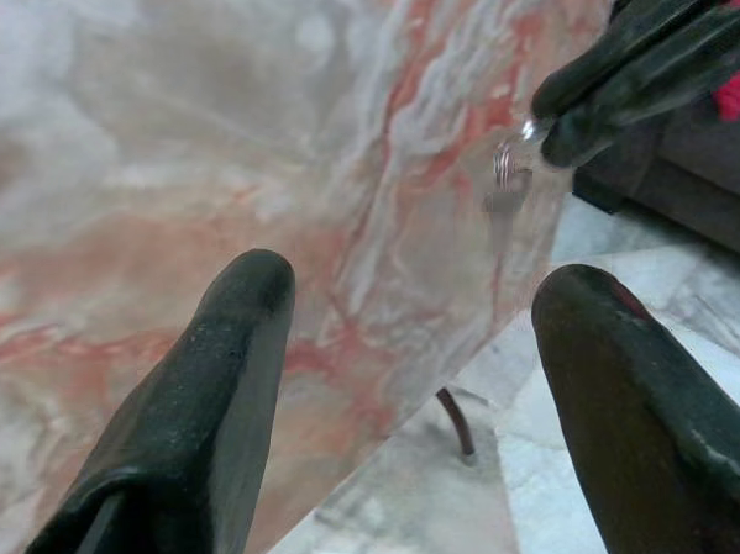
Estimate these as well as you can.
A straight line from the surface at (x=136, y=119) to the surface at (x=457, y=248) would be 34.2 cm long.
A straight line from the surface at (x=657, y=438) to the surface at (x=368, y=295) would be 36.6 cm long.
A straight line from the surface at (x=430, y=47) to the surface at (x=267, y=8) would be 13.3 cm long.
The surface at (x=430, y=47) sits 33.1 cm from the camera.
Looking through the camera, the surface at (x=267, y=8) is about 23.7 cm away.
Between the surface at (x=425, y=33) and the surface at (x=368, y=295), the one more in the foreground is the surface at (x=425, y=33).
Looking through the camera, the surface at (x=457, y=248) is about 49.9 cm away.
